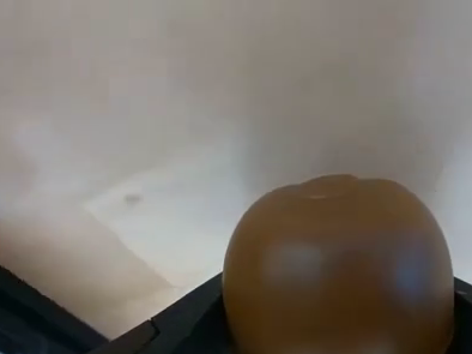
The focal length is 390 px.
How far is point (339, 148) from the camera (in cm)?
9.3
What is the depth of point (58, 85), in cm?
8.9
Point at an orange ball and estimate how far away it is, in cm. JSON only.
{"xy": [338, 282], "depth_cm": 7.4}
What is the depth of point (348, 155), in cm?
9.4
